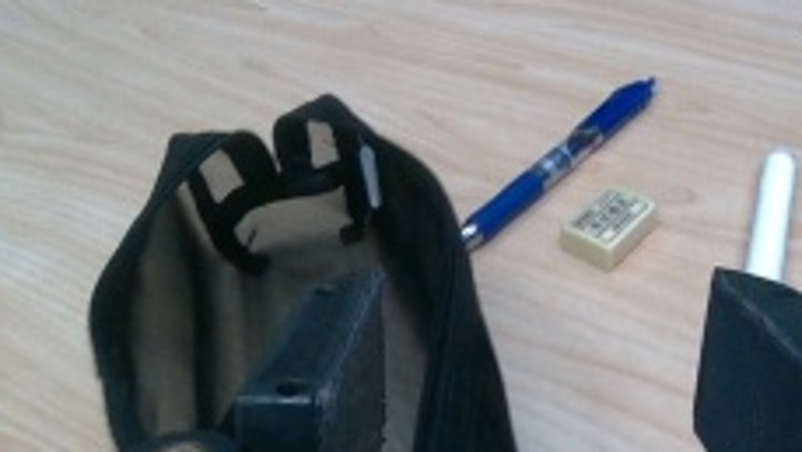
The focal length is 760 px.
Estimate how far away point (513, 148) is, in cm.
34.3
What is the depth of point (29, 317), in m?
0.29
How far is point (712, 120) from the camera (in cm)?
34.7
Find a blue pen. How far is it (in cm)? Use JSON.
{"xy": [632, 96], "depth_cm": 34.9}
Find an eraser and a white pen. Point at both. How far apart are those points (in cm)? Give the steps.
Eraser: pixel (611, 226), depth ≈ 28.2 cm
White pen: pixel (775, 183), depth ≈ 29.7 cm
Gap across the image ≈ 6.9 cm
Depth gap = 29.7 - 28.2 = 1.5 cm
Total distance = √(gap across the image² + depth gap²) = √(6.9² + 1.5²) = 7.1 cm
